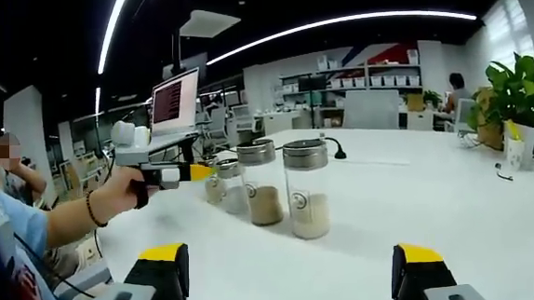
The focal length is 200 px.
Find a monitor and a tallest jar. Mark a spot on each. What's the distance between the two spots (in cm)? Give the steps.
Monitor: pixel (175, 105), depth: about 66.8 cm
Tallest jar: pixel (261, 173), depth: about 26.4 cm
Gap in the image plane: about 48.5 cm
Depth gap = 66.8 - 26.4 = 40.4 cm
Distance = sqrt(gap in the image plane^2 + depth gap^2) = sqrt(48.5^2 + 40.4^2) = 63.1 cm
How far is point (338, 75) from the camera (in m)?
4.92
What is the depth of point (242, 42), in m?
3.89
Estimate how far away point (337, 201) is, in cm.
33.5
